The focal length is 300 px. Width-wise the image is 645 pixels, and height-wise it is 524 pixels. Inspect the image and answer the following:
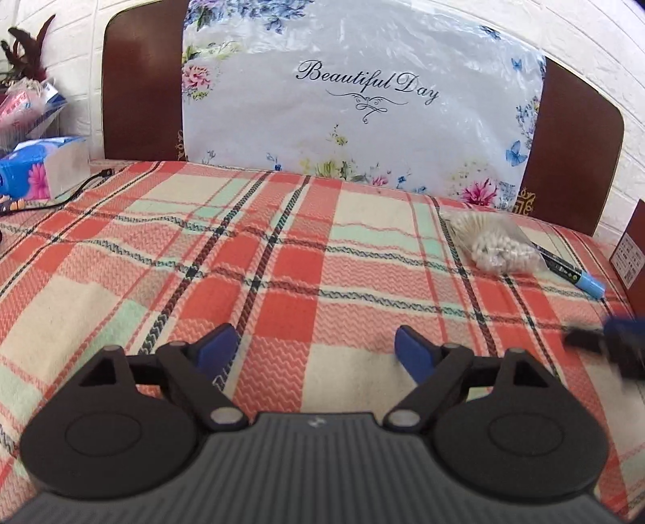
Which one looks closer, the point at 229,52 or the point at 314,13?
the point at 314,13

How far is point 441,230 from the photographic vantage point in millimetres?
267

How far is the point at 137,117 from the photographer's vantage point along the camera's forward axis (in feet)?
1.139

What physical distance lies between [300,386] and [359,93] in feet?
1.030

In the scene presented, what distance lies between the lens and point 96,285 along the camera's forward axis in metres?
0.157

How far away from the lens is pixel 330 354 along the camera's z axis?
0.146m

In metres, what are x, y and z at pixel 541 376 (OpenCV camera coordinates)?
(0.067, 0.034, 0.065)

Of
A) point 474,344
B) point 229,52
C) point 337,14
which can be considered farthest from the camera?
point 229,52

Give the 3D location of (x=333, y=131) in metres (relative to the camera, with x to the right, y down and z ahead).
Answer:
(0.023, -0.154, 0.339)

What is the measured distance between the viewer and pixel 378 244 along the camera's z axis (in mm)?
234

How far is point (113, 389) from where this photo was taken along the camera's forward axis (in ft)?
0.197

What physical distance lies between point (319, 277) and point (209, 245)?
3.30 inches

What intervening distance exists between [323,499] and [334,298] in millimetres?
143

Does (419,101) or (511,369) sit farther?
(419,101)

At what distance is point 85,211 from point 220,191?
0.474 feet

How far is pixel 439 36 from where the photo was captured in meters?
0.257

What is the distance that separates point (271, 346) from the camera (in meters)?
0.147

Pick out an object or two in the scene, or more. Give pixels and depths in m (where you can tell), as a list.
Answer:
- blue tissue pack (36,169)
- brown headboard (141,88): 0.322 m
- plaid bed cover (281,262): 0.202 m
- black cable (76,193)
- light blue cap (590,285)
